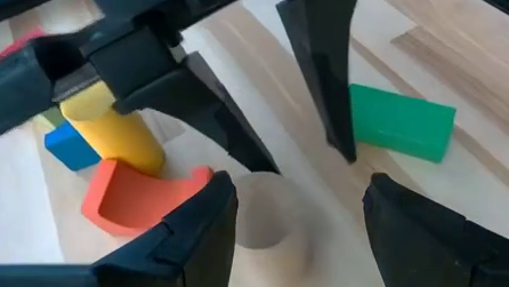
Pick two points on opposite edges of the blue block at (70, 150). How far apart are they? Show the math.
Real size ≈ 2.9 cm
Edges: (53, 130), (86, 167)
Apparent size = √((86 - 53)² + (167 - 130)²) = 50 px
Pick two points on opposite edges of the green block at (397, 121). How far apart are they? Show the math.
Real size ≈ 3.2 cm
Edges: (390, 149), (405, 95)
Apparent size = √((405 - 390)² + (149 - 95)²) = 56 px
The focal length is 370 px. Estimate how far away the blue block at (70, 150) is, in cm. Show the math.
Depth = focal length · real size / apparent size = 370 · 2.9 / 50 = 21.5 cm
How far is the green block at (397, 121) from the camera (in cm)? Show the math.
Depth = focal length · real size / apparent size = 370 · 3.2 / 56 = 21.1 cm
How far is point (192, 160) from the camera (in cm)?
21.7
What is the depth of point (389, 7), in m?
0.272
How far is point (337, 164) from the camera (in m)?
0.204
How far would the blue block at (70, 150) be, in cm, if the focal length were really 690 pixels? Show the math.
Depth = focal length · real size / apparent size = 690 · 2.9 / 50 = 40.0 cm
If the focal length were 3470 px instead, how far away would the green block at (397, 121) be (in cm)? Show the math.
Depth = focal length · real size / apparent size = 3470 · 3.2 / 56 = 198.3 cm
